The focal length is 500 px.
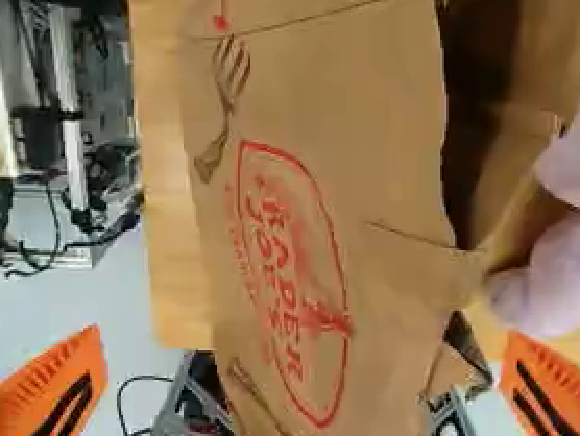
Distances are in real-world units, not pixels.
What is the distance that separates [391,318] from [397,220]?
0.129 feet

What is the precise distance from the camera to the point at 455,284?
16.2 centimetres

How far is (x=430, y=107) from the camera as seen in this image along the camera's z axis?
0.146 m

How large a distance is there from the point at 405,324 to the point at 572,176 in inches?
10.58

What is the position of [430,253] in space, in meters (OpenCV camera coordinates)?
(0.047, 0.012, 0.167)

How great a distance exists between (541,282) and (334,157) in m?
0.312

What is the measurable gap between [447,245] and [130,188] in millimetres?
983

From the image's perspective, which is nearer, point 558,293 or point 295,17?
point 295,17

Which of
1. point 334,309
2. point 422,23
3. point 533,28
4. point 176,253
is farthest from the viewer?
point 176,253

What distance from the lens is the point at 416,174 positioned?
0.530 ft

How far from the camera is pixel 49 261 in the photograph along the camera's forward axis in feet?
2.757

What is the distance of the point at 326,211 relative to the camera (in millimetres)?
228

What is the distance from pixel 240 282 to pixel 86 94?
63.0 centimetres

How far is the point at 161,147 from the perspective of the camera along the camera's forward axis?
1.535 feet

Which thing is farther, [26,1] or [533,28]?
[26,1]

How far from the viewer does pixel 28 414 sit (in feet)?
0.436

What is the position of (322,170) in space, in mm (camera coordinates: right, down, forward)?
(14, -21, 221)

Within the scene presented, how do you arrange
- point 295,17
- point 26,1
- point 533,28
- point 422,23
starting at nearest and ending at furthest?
point 422,23
point 533,28
point 295,17
point 26,1

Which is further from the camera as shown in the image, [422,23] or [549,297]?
[549,297]

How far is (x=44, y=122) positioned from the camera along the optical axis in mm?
714

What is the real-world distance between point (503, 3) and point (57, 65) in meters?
0.697

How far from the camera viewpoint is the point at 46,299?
1.342 meters

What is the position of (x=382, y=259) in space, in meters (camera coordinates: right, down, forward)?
(0.036, 0.016, 0.191)
